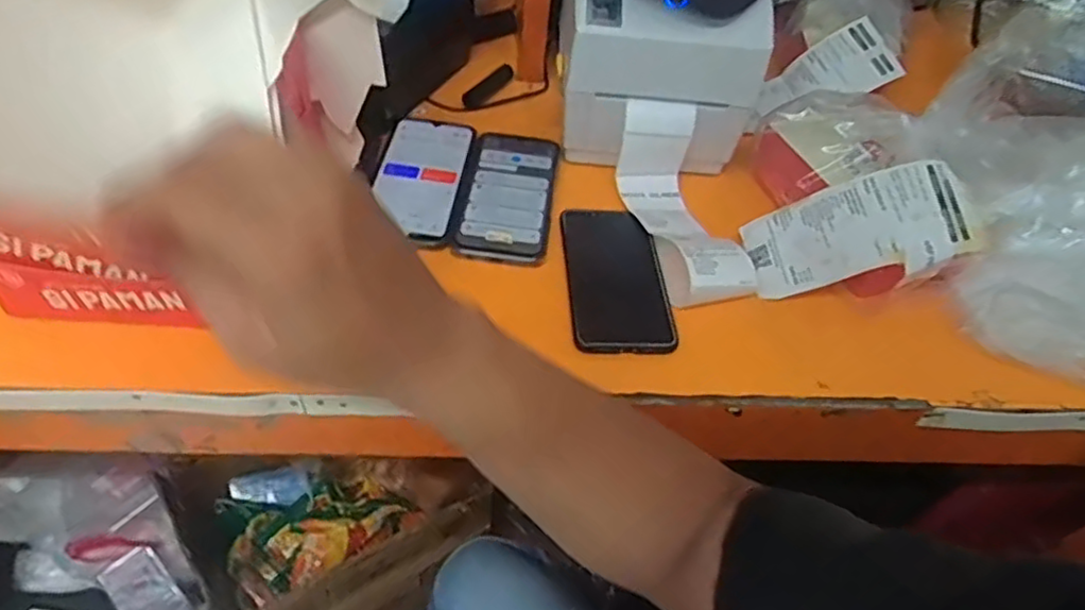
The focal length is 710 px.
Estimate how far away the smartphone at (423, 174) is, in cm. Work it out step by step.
Edges: (443, 123), (410, 237)
True size across the line of sight: about 10.8 cm
Size in the image = sqrt((443 - 410)^2 + (237 - 123)^2) = 119 px
Distance from the camera = focal length * true size / size in the image = 710 * 10.8 / 119 = 64.4 cm
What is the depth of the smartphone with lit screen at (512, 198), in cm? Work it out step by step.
Edges: (513, 135), (496, 261)
True size across the line of sight: about 11.4 cm
Size in the image = sqrt((513 - 496)^2 + (261 - 135)^2) = 127 px
Distance from the camera = focal length * true size / size in the image = 710 * 11.4 / 127 = 63.7 cm
